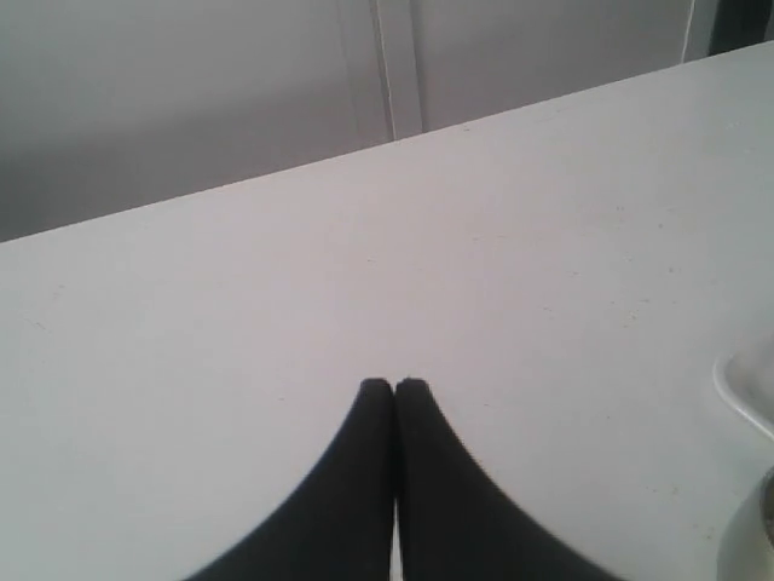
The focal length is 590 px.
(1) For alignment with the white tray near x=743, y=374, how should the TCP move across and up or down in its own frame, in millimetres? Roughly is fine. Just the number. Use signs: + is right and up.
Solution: 211, -115
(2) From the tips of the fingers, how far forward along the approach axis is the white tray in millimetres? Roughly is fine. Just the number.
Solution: 211
